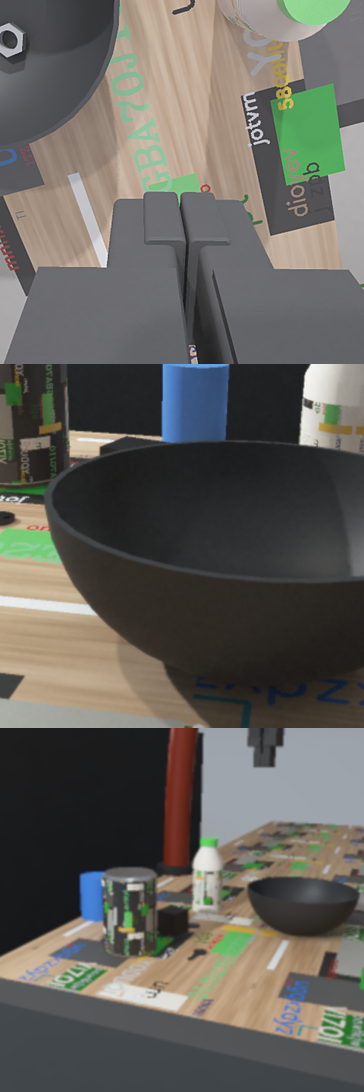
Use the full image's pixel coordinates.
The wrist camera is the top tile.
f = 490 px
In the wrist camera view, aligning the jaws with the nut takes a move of 102 millimeters left and 22 millimeters up.
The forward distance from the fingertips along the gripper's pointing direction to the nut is 235 millimeters.
